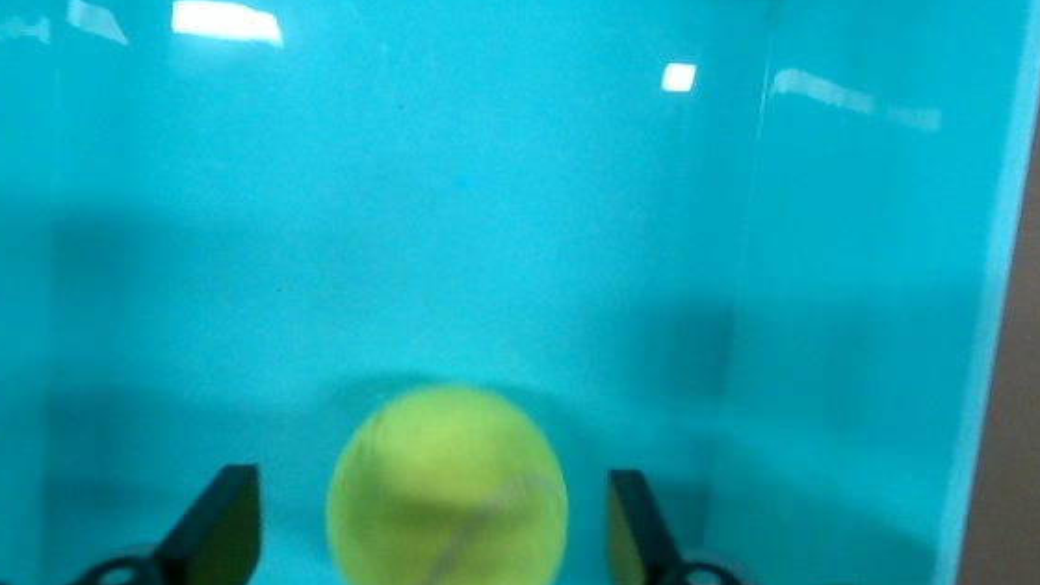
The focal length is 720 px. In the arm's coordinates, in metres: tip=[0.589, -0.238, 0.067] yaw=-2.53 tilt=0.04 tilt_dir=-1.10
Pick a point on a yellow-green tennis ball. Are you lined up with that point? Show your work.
Yellow-green tennis ball: pixel (446, 496)
Spot straight below the gripper: (445, 438)
Offset right in the image ≈ 0.000 m
Offset up in the image ≈ -0.014 m
Image right, in the arm's axes = (cos(yaw), sin(yaw)) = (cos(-2.53), sin(-2.53)) = (-0.819, -0.574)
Image up, in the arm's axes = (-sin(yaw), cos(yaw)) = (0.574, -0.819)
Move = offset right × image right + offset up × image up = 0.000 × (-0.819, -0.574) + (-0.014) × (0.574, -0.819) = (-0.008, 0.011) m
Target = tip + move = (0.589, -0.238) + (-0.008, 0.011) = (0.581, -0.227) m
Length of the move = √((-0.008)² + 0.011²) = 0.014 m
Lined up (within 0.02 m)? 0.014 < 0.02, so yes
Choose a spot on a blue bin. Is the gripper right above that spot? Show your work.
Blue bin: pixel (606, 106)
Spot straight below the gripper: (445, 438)
Offset right in the image ≈ 0.050 m
Offset up in the image ≈ 0.094 m
Image right, in the arm's axes = (cos(yaw), sin(yaw)) = (cos(-2.53), sin(-2.53)) = (-0.819, -0.574)
Image up, in the arm's axes = (-sin(yaw), cos(yaw)) = (0.574, -0.819)
Move = offset right × image right + offset up × image up = 0.050 × (-0.819, -0.574) + 0.094 × (0.574, -0.819) = (0.013, -0.106) m
Target = tip + move = (0.589, -0.238) + (0.013, -0.106) = (0.602, -0.344) m
Length of the move = √(0.013² + (-0.106)²) = 0.107 m
Lined up (within 0.02 m)? 0.107 ≥ 0.02, so no
